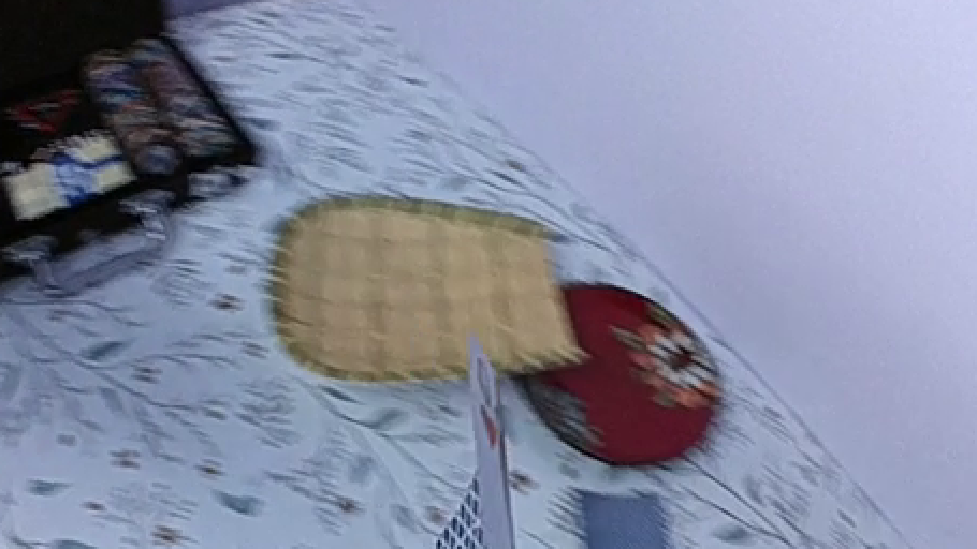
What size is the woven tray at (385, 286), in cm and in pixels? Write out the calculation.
Physical size ≈ 19.9 cm
Edges: (274, 293), (552, 281)
Apparent size = sqrt((552 - 274)^2 + (293 - 281)^2) = 278 px
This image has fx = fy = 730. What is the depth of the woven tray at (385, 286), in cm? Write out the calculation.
Distance = focal length * physical size / apparent size = 730 * 19.9 / 278 = 52.3 cm
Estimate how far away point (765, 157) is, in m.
0.494
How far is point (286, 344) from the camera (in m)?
0.436
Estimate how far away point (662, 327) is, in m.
0.561
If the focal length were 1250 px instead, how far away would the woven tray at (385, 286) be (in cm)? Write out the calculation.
Distance = focal length * physical size / apparent size = 1250 * 19.9 / 278 = 89.5 cm
